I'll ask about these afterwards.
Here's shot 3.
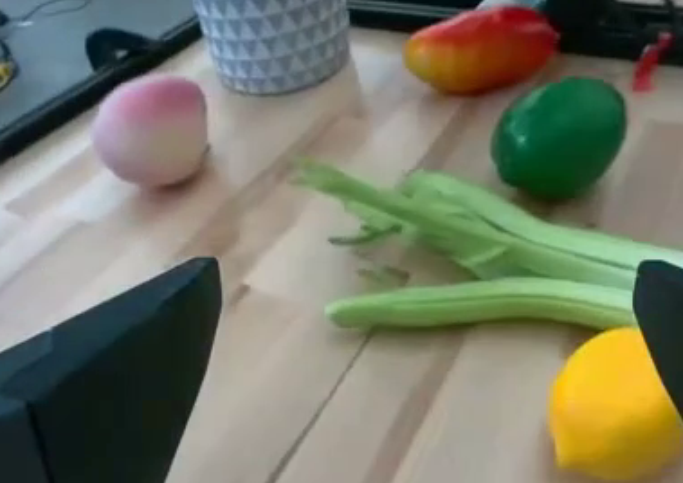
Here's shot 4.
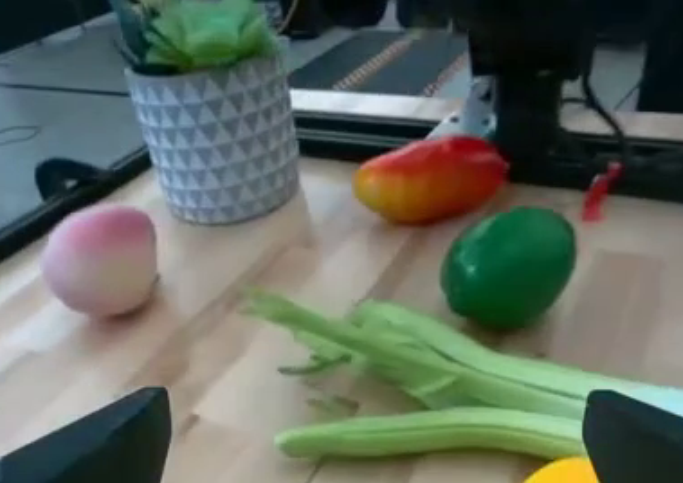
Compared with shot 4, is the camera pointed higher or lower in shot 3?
lower
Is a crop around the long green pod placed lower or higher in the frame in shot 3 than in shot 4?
higher
